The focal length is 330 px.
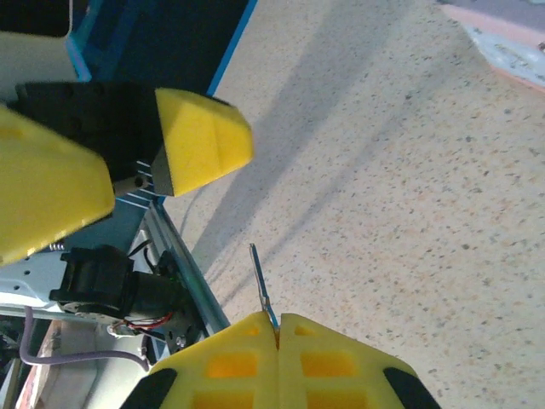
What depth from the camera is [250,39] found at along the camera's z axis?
0.592 metres

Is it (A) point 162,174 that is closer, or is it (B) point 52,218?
(B) point 52,218

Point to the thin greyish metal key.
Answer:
[261,285]

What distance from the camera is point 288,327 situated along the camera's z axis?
0.081m

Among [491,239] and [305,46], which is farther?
[305,46]

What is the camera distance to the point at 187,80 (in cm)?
69.9

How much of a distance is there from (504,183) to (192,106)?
0.607 ft

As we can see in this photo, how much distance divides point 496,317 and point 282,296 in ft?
0.594

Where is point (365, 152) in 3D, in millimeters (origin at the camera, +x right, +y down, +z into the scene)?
(81, -48, 293)

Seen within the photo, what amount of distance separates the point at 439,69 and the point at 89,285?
0.423 m

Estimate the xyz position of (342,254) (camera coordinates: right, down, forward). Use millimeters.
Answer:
(58, 39, 279)

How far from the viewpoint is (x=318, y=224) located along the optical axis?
1.023 ft

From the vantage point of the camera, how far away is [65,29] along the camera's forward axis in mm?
147

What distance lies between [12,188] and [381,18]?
358 mm

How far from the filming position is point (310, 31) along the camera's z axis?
0.435 meters

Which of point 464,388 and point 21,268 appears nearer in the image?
point 464,388

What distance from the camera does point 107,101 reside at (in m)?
0.167

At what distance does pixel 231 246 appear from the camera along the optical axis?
42.2 cm
